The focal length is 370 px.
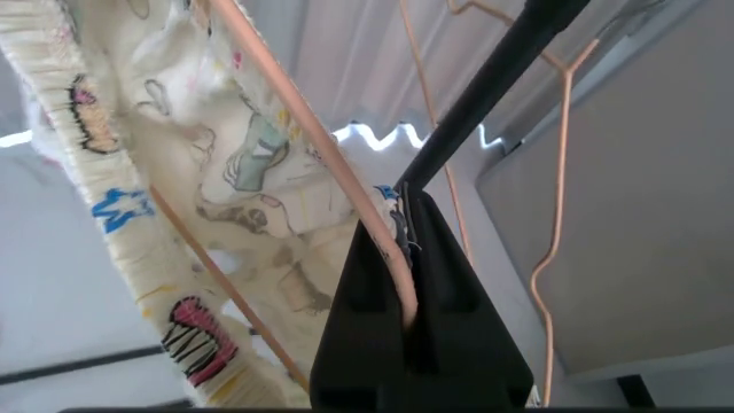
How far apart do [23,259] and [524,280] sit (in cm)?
155.3

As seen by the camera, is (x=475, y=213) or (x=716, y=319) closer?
(x=716, y=319)

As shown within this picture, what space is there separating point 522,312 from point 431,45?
0.997 metres

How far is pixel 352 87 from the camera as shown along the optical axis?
123.5cm

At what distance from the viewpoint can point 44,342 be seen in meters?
0.880

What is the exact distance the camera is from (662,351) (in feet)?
3.302

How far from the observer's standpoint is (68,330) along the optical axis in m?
0.904

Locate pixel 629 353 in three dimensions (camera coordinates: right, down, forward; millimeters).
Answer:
(792, 439, 1078)

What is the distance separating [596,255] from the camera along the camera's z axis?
3.758ft

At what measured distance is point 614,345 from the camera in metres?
1.115

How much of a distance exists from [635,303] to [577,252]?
0.212m

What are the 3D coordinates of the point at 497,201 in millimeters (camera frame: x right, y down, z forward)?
(537, -17, 1469)

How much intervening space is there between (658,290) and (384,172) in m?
0.922

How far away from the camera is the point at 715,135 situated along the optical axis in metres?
0.892

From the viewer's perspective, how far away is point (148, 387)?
0.911m

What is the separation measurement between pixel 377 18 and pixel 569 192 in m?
0.819

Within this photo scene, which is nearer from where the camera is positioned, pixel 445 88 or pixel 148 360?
pixel 148 360

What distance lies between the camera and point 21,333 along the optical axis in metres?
0.874

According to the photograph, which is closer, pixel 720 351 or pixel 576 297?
pixel 720 351

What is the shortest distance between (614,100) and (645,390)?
36.43 inches

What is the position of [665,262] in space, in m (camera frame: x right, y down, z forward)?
(0.825, 0.154, 0.988)
